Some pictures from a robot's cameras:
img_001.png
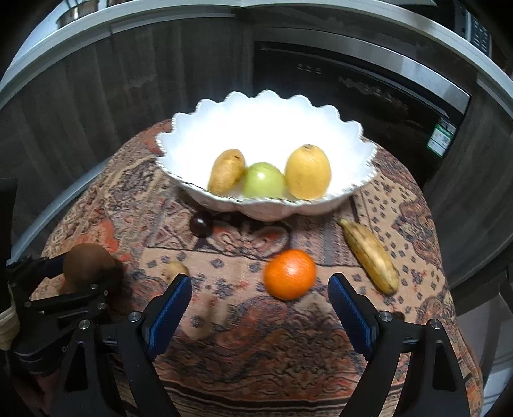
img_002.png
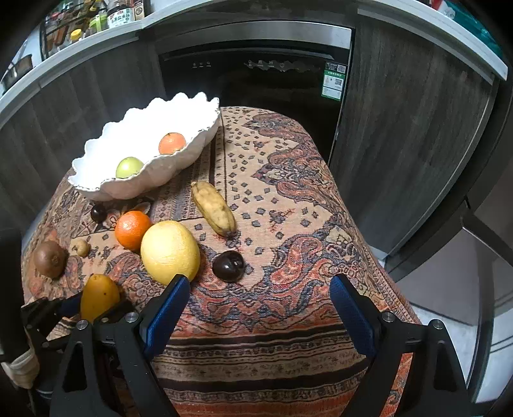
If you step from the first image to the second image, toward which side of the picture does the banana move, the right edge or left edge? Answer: Left edge
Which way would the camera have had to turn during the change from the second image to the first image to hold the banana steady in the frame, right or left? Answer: Right
